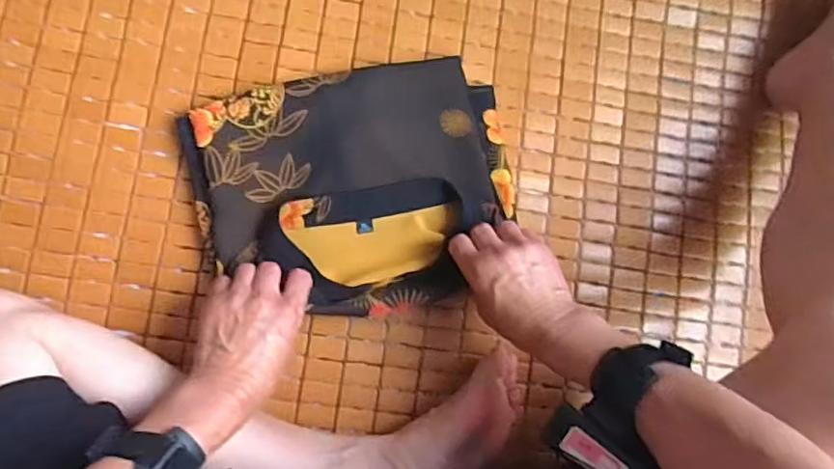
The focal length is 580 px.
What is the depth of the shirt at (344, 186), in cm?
52.8
